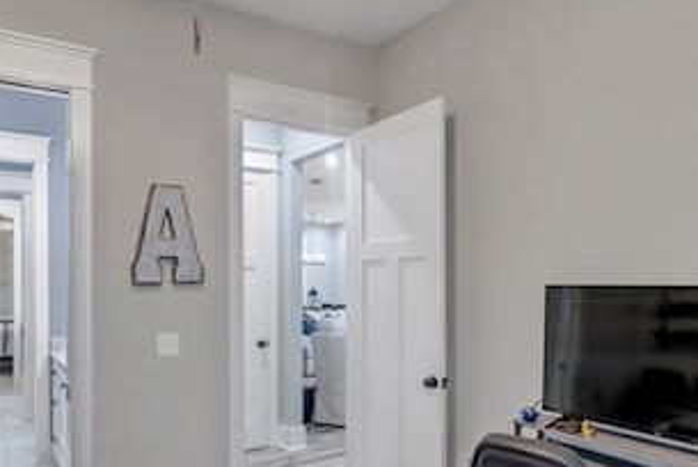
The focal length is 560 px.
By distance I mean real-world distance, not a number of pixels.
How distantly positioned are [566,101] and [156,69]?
198cm

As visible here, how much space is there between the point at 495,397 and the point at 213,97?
2.15m

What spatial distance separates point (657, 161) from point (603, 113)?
326 millimetres

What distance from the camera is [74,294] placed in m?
2.65

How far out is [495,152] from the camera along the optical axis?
2.93 meters

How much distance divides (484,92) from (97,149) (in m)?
1.94

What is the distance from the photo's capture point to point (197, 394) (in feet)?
9.52

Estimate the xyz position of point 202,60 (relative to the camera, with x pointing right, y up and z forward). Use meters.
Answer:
(-0.79, 0.89, 3.09)

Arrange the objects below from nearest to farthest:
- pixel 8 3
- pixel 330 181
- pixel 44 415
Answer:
pixel 8 3, pixel 44 415, pixel 330 181

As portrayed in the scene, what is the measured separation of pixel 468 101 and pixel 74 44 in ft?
6.46

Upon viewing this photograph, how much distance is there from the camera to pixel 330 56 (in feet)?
11.8

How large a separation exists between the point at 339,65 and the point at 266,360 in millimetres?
2412

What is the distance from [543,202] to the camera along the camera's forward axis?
266 cm

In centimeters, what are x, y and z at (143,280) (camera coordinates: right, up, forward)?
(-104, -25, 277)

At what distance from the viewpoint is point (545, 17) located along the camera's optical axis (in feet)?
8.97

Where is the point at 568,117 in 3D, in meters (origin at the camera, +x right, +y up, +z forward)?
(0.95, 0.48, 2.59)

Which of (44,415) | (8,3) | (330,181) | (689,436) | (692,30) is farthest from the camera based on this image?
(330,181)

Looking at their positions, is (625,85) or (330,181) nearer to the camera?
(625,85)

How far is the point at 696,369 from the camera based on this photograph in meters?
1.87

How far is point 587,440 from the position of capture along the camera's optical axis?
2.12m

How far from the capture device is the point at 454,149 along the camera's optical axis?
316 cm

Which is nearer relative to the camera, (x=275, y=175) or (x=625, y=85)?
(x=625, y=85)
